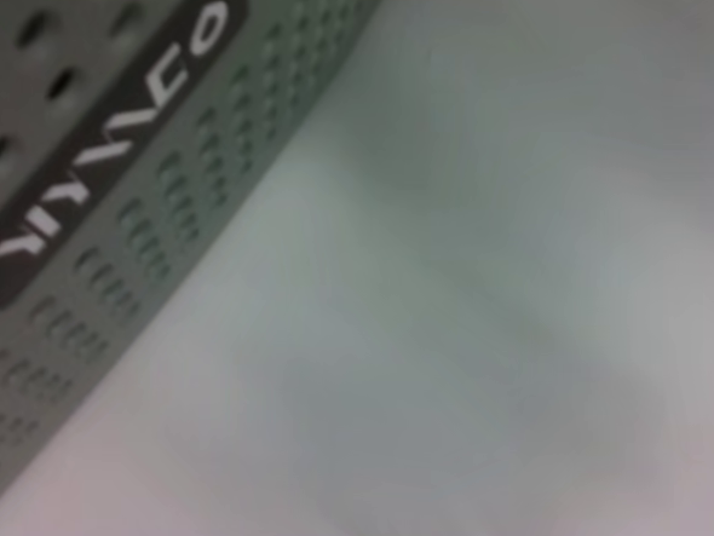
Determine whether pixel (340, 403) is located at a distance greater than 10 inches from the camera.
No
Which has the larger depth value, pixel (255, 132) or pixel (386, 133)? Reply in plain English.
Looks like pixel (386, 133).
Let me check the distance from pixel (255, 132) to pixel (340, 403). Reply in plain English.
Around 3.1 inches.
